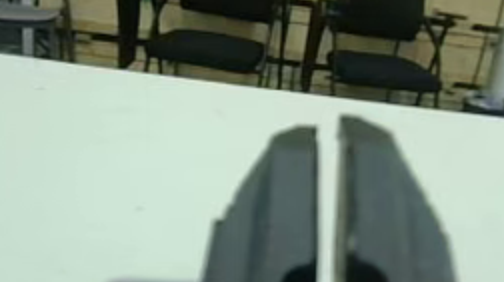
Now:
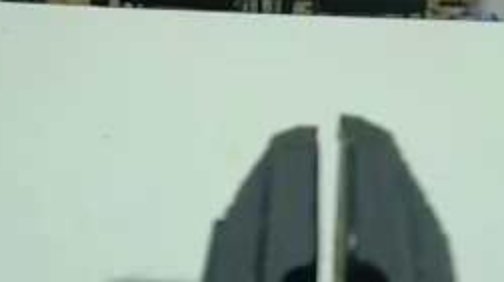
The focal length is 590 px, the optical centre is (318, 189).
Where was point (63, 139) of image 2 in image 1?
[94, 206]
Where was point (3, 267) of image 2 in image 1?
out of view
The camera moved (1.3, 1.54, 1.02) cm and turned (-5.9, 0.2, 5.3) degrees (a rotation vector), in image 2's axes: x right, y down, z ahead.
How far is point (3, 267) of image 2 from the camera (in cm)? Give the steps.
Match in image 1: out of view, so can't triangulate
Depth ≈ 23.7 cm
